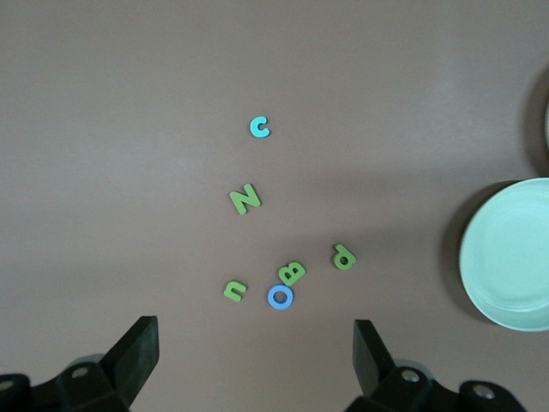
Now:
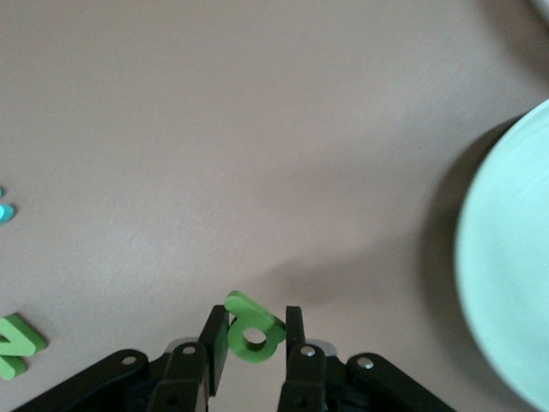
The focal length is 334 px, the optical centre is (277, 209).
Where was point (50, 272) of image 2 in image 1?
[275, 171]
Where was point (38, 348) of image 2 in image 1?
[258, 205]
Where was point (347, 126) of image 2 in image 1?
[436, 157]
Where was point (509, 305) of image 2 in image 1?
[471, 258]
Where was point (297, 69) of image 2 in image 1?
[425, 122]
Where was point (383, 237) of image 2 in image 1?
[430, 212]
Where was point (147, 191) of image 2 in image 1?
[336, 151]
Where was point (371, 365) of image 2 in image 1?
on the gripper
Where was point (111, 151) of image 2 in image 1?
[326, 126]
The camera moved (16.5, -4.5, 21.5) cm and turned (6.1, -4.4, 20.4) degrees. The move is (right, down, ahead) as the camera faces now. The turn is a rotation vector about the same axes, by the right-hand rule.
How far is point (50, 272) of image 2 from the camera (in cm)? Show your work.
Match in image 1: (275, 171)
Lens distortion: small
Corrected for the turn = (275, 171) rotated by (-6.1, 4.4, -20.4) degrees = (293, 205)
Disparity in x = 293 - 50 = 243 px
Pixels from centre = 293 - 277 = 16 px
Depth = (focal length * move right - pixels from centre * move ahead) / disparity = (334 * 16.5 - 16 * 21.5) / 243 = (5511 - 344) / 243 = 5167 / 243 = 21.3 cm
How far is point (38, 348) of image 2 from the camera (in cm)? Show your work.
Match in image 1: (258, 205)
Lens distortion: small
Corrected for the turn = (258, 205) rotated by (-6.1, 4.4, -20.4) degrees = (289, 242)
Disparity in x = 289 - 38 = 251 px
Pixels from centre = 289 - 277 = 12 px
Depth = (focal length * move right - pixels from centre * move ahead) / disparity = (334 * 16.5 - 12 * 21.5) / 251 = (5511 - 258) / 251 = 5253 / 251 = 20.9 cm
